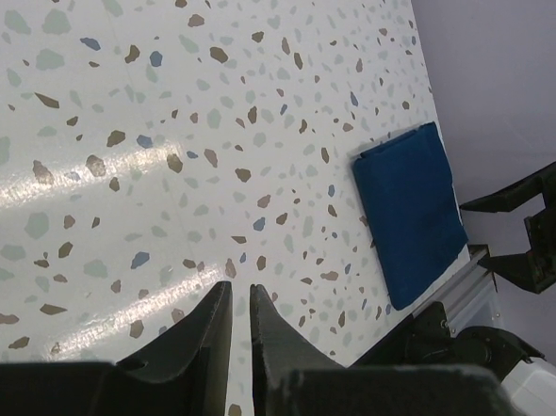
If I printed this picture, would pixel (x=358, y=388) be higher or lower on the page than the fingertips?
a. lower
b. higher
a.

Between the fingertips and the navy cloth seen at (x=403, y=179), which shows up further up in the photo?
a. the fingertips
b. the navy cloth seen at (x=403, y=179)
b.

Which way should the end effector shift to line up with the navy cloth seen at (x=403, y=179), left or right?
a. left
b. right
b.

